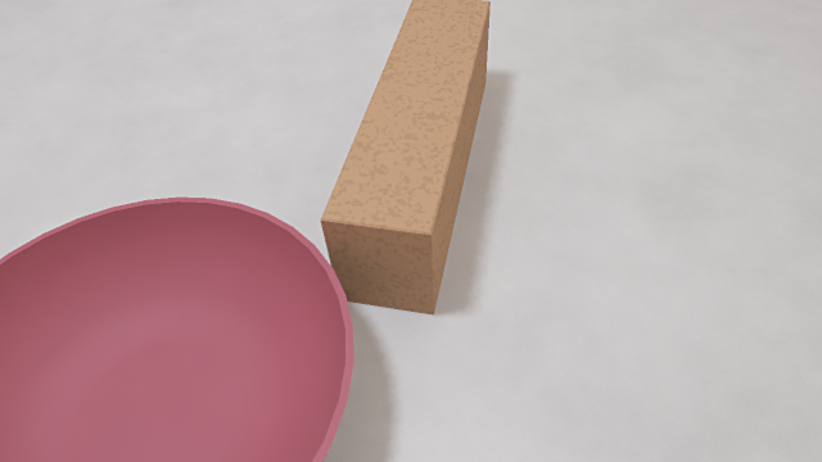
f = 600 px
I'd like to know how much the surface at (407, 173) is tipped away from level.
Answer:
0°.
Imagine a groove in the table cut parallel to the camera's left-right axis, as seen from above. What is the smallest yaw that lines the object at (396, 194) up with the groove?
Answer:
78°.
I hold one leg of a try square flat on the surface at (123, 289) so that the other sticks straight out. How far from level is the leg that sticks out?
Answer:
52°.
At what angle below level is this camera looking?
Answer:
49°.
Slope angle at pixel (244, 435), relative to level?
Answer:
4°.
